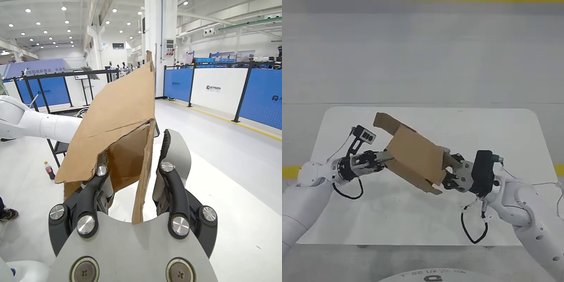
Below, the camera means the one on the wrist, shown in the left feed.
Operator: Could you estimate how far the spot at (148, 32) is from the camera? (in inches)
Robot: Maybe 150.9in.
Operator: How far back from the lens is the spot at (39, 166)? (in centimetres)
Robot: It's about 161.4cm away.
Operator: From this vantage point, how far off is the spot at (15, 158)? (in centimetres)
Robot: The camera is 179.3cm from the spot at (15, 158).
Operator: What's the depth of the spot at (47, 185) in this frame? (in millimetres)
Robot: It's about 1333mm away.
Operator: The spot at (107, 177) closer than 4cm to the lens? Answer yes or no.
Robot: No.
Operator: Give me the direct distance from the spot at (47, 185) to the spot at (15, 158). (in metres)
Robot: They're about 1.003m apart.
